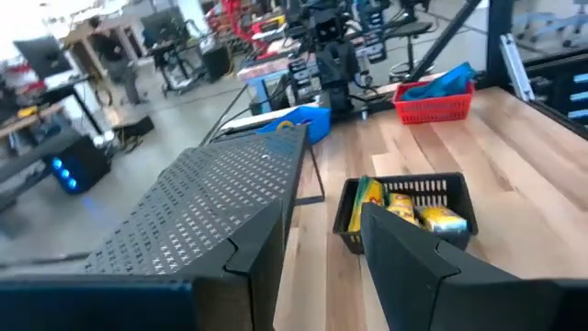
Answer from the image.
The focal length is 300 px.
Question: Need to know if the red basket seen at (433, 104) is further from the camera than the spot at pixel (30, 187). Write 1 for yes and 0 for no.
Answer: 0

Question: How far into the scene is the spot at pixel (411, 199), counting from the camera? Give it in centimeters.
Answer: 39.3cm

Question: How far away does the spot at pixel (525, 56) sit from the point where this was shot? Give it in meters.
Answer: 0.693m

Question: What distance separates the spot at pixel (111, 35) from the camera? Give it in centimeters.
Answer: 345.3cm

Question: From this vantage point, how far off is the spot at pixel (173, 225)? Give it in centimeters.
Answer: 31.5cm

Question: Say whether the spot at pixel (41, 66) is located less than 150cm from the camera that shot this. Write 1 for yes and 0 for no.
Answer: 0

